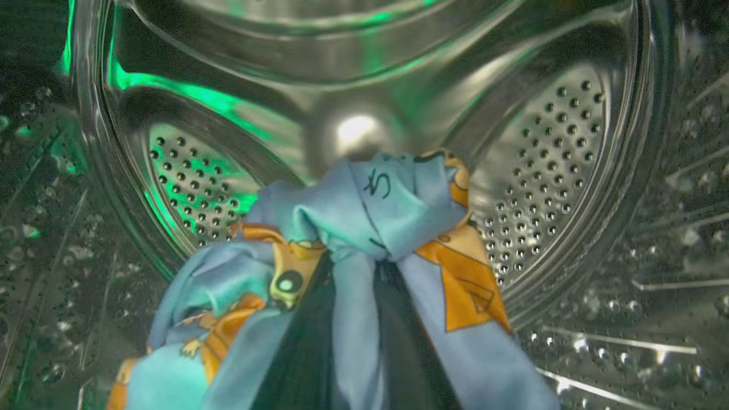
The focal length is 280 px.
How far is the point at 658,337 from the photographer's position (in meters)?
0.193

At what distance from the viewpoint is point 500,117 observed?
0.266 m

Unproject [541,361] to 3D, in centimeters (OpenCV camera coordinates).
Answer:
(17.5, 16.2, 26.2)

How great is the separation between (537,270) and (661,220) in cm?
11.3

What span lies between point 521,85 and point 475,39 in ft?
0.208

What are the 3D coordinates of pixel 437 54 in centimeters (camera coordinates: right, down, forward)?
(6.6, -12.3, 24.1)

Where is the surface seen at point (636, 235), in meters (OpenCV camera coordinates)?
(0.249, 0.037, 0.241)

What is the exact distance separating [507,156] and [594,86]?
0.307 feet

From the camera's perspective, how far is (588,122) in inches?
9.90

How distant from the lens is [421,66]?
0.807 ft

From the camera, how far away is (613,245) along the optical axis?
26.0cm

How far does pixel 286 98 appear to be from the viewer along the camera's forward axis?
0.259 m

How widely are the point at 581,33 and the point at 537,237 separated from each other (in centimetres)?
19.2

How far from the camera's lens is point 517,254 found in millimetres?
296

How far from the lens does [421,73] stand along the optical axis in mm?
249

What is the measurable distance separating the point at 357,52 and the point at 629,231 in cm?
29.8

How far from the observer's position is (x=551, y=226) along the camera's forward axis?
0.284 m

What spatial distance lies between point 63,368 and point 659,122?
50.2cm
